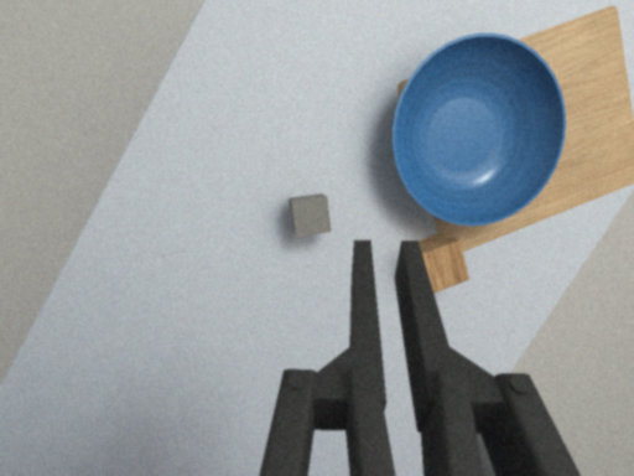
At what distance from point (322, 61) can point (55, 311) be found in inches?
14.75

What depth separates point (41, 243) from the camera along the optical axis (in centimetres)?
98.1

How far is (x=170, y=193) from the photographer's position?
410 millimetres

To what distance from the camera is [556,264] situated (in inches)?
19.58

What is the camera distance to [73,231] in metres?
0.986

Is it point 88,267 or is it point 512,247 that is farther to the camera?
point 512,247

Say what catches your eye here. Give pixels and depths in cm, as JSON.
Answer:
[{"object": "bowl", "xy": [479, 129], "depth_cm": 44.3}, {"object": "block", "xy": [310, 215], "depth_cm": 40.0}]

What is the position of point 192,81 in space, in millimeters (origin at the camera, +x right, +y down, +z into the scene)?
(-121, -152, 392)

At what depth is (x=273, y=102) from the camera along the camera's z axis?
0.408 meters

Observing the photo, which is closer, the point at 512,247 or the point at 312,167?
the point at 312,167

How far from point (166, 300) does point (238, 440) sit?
0.191 meters

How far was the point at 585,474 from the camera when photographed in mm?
1405

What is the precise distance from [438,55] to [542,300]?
0.325 meters

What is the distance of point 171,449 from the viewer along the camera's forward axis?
467 millimetres

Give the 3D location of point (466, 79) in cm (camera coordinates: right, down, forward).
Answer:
(15.7, -16.6, 42.5)

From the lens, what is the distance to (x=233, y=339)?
1.481 feet

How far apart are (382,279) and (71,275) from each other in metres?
0.330

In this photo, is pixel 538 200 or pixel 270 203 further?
pixel 538 200
